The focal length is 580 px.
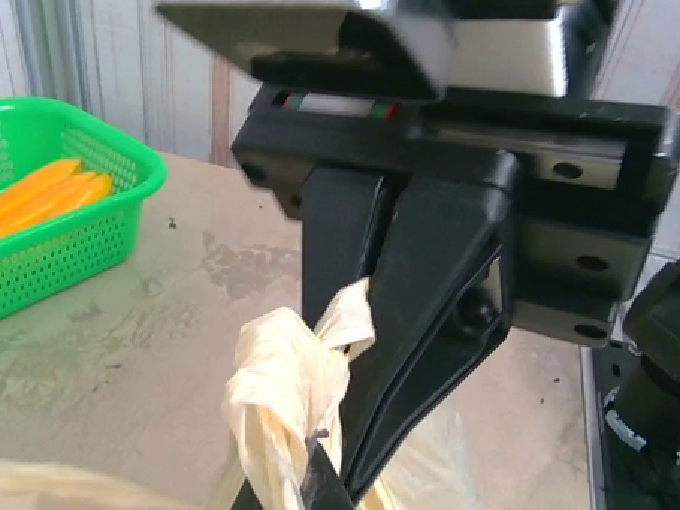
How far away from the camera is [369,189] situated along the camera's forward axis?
0.435ft

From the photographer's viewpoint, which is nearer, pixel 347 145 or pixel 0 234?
pixel 347 145

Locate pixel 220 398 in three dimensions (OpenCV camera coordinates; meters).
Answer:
(-0.094, 0.113, 0.449)

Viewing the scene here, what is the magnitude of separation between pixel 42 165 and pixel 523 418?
56.9cm

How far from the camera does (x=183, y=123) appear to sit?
81.3cm

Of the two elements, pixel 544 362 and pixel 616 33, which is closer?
pixel 544 362

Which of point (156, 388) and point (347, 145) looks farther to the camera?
point (156, 388)

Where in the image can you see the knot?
[287,377]

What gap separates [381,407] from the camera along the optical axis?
120 mm

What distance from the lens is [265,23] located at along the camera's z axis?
0.089 m

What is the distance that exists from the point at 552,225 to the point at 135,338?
42.6cm

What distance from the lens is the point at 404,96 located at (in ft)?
0.353

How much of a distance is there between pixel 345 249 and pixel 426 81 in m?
0.043

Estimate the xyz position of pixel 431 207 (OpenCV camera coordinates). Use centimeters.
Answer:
(1.9, -1.0, 12.4)

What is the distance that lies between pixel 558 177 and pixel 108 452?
1.222 feet

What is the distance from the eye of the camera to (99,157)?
59.4 centimetres

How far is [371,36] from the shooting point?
8.6 cm

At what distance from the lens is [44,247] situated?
461mm
